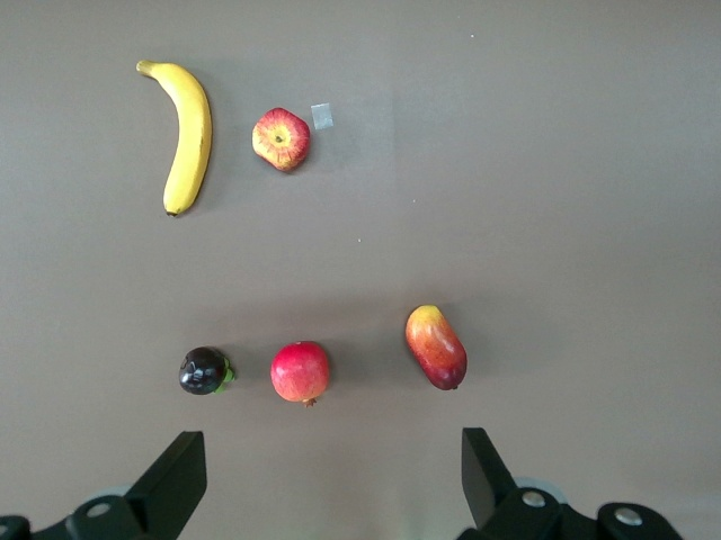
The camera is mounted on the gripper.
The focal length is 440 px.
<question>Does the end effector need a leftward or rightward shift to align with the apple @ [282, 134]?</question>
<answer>left</answer>
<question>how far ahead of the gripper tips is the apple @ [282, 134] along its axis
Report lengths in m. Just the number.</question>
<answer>0.365</answer>
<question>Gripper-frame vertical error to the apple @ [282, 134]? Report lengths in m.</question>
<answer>0.196 up</answer>
